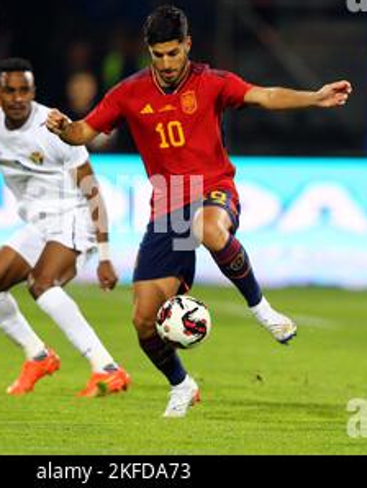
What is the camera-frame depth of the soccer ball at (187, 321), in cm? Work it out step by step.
Edge pixels: (155, 323), (212, 323)
Real size parallel to the image plane ≈ 30.0 cm
Size in the image = 212 − 155 = 57 px
Focal length ≈ 1900 px
Depth = focal length × real size ÷ size in the image = 1900 × 30.0 ÷ 57 = 1000.0 cm
